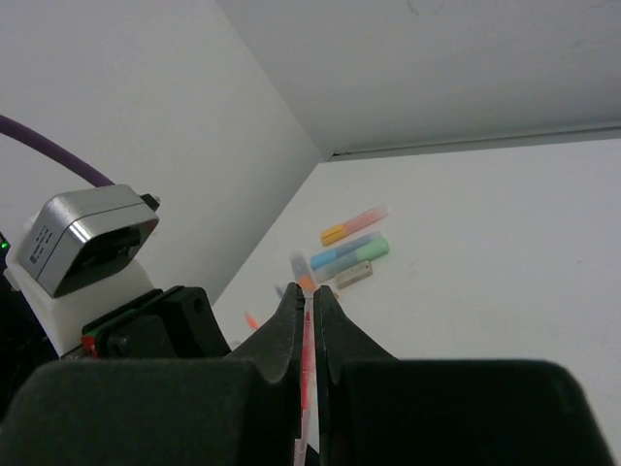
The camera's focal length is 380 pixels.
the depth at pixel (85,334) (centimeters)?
Maybe 16.6 centimeters.
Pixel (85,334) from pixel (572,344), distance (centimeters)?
36.8 centimeters
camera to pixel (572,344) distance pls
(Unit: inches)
13.0 inches or so.
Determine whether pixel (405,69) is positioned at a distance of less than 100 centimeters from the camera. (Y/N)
Y
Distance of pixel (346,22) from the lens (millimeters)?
Pixel (346,22) sits about 619 millimeters away.
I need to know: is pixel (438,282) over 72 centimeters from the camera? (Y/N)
N
